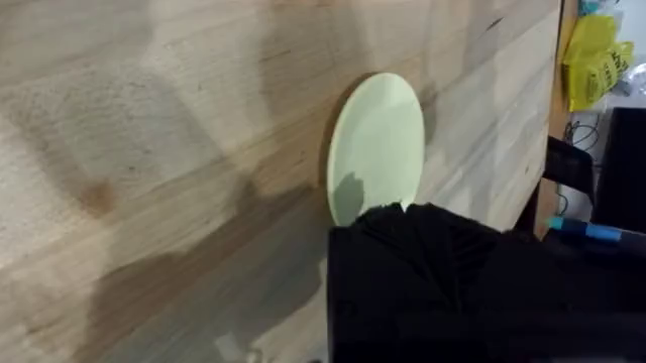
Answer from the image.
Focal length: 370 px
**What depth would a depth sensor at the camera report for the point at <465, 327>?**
around 4.2 inches

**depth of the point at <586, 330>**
around 4.1 inches

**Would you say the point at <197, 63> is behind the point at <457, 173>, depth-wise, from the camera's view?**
nope

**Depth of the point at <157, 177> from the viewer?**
around 5.3 inches

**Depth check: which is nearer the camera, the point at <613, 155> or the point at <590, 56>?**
the point at <590, 56>

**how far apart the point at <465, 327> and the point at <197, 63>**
around 5.1 inches

